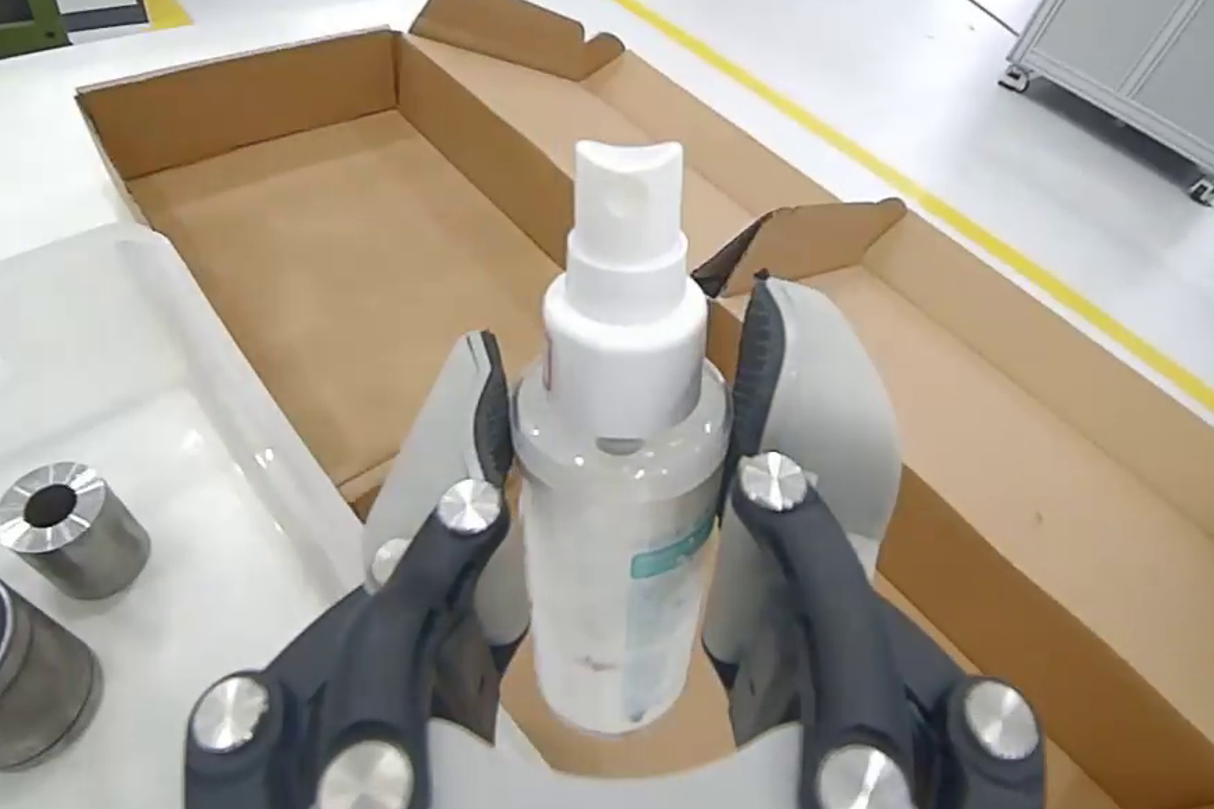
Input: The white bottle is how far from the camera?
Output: Its depth is about 105 mm.
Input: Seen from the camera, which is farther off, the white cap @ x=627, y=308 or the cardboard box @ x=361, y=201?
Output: The cardboard box is more distant.
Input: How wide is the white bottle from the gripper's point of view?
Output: 35 mm wide.
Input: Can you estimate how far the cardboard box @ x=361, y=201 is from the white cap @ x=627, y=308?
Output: About 412 mm, straight-line.
